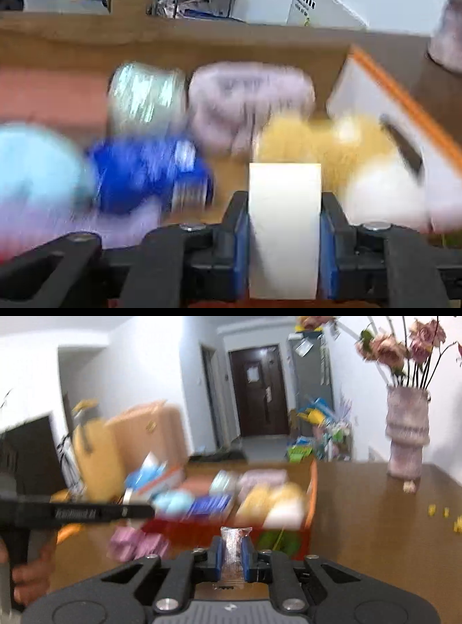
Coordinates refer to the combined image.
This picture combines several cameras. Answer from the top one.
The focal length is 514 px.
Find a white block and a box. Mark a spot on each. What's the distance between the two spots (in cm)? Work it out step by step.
White block: at (285, 223), depth ≈ 12.9 cm
Box: at (389, 110), depth ≈ 40.3 cm
Offset in the image plane ≈ 8.3 cm
Depth offset = 40.3 - 12.9 = 27.4 cm
Distance = √(offset in the image plane² + depth offset²) = √(8.3² + 27.4²) = 28.6 cm
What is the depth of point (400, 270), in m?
0.084
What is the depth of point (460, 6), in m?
0.656
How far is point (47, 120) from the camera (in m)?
0.320
